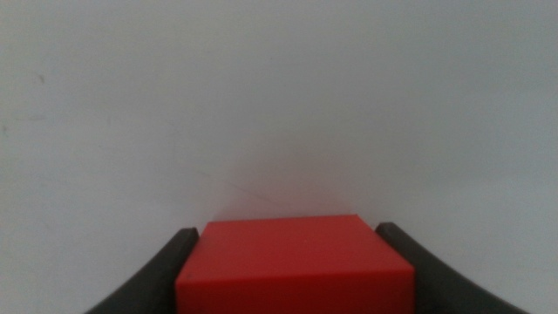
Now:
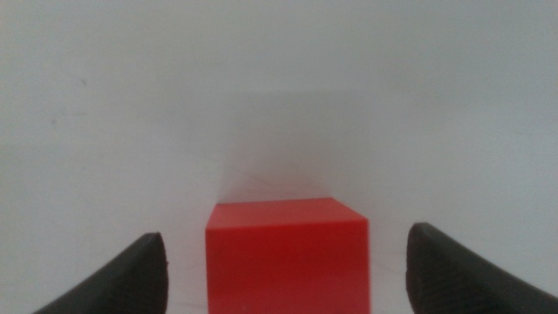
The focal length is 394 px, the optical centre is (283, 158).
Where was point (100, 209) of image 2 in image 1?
[66, 236]
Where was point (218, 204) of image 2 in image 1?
[210, 223]
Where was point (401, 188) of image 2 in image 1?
[441, 204]
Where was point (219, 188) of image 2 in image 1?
[212, 208]
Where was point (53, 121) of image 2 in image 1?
[5, 128]
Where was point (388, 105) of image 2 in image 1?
[424, 99]
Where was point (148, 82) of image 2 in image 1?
[120, 76]
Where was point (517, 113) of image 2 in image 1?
out of view
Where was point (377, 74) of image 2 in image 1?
[409, 60]
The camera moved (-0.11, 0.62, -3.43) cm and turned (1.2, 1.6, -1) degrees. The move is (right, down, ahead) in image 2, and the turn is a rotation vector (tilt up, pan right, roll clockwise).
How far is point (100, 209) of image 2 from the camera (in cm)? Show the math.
Match in image 1: (66, 236)
Lens distortion: small
Without the rotation = (66, 236) rotated by (-1.2, -1.6, 1) degrees = (49, 242)
Parallax in x = 49 - 100 = -51 px
Pixels from centre = 49 - 283 = -234 px
Depth = (focal length * move right - pixels from centre * move ahead) / parallax = (394 * (-0.11) - (-234) * (-3.43)) / (-51) = (-43.34 - 802.62) / (-51) = -845.96 / (-51) = 16.6 cm
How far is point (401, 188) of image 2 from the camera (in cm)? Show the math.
Match in image 1: (441, 204)
Lens distortion: small
Without the rotation = (441, 204) rotated by (-1.2, -1.6, 1) degrees = (428, 214)
Parallax in x = 428 - 401 = 27 px
Pixels from centre = 428 - 283 = 145 px
Depth = (focal length * move right - pixels from centre * move ahead) / parallax = (394 * (-0.11) - 145 * (-3.43)) / 27 = (-43.34 - (-497.35)) / 27 = 454.01 / 27 = 16.8 cm
